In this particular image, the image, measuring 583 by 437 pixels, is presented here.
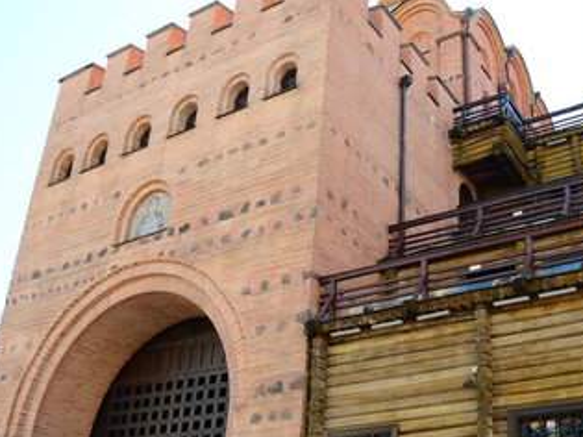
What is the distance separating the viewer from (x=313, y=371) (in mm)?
9935

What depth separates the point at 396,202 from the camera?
13.5 metres

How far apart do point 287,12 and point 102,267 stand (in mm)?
5838

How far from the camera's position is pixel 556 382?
784 centimetres

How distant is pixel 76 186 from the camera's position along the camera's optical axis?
51.4ft

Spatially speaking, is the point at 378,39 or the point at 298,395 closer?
the point at 298,395

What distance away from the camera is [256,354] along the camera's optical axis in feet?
35.0

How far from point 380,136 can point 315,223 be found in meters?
3.29

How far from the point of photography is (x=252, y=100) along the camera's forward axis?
13.4 m

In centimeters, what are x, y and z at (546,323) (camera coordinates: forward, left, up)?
(823, -299, -122)

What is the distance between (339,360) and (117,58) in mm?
9948

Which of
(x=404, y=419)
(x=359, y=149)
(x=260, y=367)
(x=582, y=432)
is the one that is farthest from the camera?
(x=359, y=149)

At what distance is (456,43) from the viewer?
64.8 ft

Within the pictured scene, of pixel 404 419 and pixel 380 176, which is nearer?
pixel 404 419

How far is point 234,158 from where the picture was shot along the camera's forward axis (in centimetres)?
1297

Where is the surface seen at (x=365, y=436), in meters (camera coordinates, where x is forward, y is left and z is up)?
(9.14, -0.95, -2.79)

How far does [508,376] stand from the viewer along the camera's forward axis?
27.0 ft

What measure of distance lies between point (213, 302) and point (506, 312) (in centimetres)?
495

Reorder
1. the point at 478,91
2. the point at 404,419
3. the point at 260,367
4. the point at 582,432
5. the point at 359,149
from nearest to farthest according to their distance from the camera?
the point at 582,432 < the point at 404,419 < the point at 260,367 < the point at 359,149 < the point at 478,91

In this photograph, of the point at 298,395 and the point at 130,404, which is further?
the point at 130,404

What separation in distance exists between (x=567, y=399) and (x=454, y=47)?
13.8m

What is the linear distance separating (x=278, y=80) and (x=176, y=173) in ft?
8.30

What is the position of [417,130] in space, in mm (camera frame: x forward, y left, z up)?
(15032, -2603, 1809)
